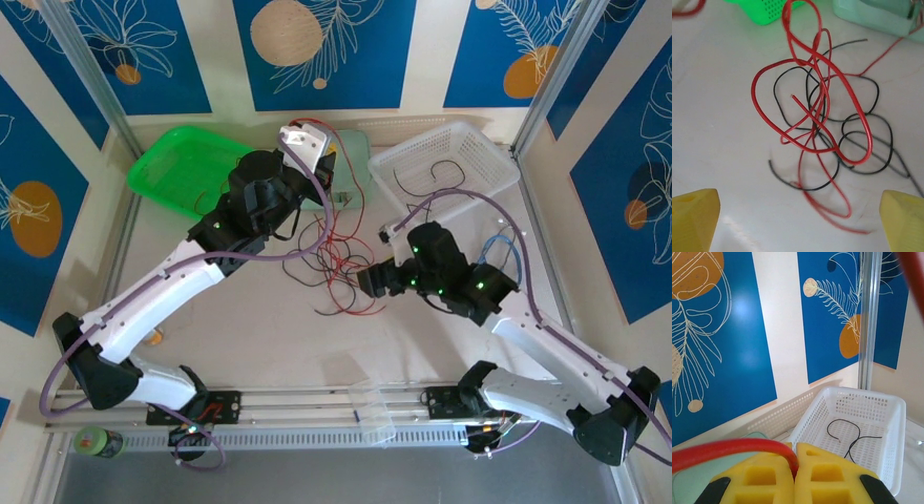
> For this image, determine the depth of the white basket near <889, 425>. (in centimetres)
65.9 centimeters
> What depth would a depth sensor at the camera report for the point at <854, 275>? (in centimetres)
66.0 centimeters
> Judge whether the point at <893, 357> lies more than 140 centimeters away from the camera.
no
